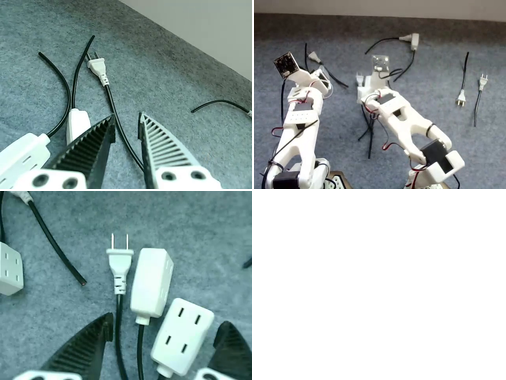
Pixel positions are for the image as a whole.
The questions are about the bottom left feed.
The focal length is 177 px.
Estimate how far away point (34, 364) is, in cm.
17.6
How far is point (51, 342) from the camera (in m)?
0.174
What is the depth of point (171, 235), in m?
0.155
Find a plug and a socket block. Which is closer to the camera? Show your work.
Plug: at (120, 266), depth ≈ 15.2 cm
Socket block: at (151, 281), depth ≈ 12.9 cm
Compare the depths: 12.9 < 15.2
Closer to the camera: socket block
